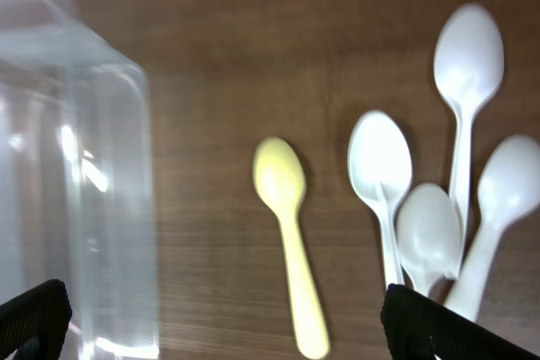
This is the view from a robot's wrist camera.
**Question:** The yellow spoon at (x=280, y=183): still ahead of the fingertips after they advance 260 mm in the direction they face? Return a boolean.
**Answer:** false

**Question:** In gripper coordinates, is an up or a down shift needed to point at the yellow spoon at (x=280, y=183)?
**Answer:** You'd move down.

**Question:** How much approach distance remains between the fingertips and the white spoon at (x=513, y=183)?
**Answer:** Looks like 10.5 cm.

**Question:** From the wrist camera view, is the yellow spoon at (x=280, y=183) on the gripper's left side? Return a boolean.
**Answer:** false

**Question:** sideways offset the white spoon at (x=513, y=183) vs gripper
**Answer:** It's 17.4 cm right.

